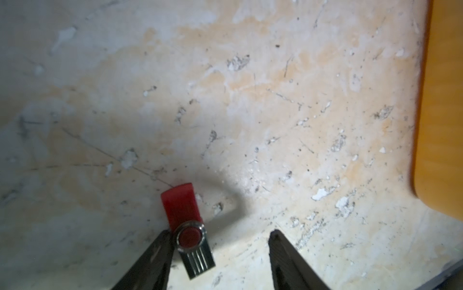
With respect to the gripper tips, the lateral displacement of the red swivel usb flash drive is 0.022 m left.
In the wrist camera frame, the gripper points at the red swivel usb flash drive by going up.
